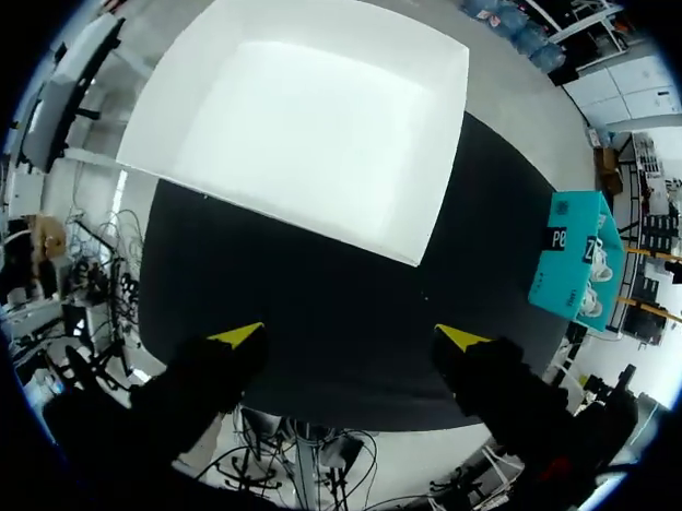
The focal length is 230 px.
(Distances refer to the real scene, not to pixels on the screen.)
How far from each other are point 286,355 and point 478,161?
1.626 ft

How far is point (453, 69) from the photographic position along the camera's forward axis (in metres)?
0.209

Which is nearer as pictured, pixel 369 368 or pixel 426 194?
pixel 426 194

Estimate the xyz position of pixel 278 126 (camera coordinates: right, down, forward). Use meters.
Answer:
(-0.097, -0.196, 0.302)

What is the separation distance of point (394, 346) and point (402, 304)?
0.084 m

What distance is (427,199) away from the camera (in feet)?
0.733

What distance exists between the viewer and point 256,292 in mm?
344

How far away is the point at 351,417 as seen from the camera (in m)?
0.407

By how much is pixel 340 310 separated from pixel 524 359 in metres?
0.573

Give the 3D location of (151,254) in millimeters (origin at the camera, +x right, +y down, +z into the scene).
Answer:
(-345, 3, 313)

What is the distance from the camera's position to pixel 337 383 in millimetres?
387

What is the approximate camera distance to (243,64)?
26.9cm

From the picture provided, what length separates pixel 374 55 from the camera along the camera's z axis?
0.266 metres

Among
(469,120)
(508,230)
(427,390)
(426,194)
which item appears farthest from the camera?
(427,390)

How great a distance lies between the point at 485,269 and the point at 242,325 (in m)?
0.457

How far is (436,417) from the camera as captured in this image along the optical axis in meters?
0.440

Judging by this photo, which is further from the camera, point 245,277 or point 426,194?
point 245,277

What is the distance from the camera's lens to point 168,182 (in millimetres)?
298

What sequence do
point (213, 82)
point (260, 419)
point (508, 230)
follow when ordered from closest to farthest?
1. point (213, 82)
2. point (508, 230)
3. point (260, 419)

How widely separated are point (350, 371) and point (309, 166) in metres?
0.355

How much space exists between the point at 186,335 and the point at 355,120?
1.576 ft

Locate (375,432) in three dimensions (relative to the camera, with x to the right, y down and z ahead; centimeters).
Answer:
(17.7, 95.6, 95.4)

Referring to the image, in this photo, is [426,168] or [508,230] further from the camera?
[508,230]
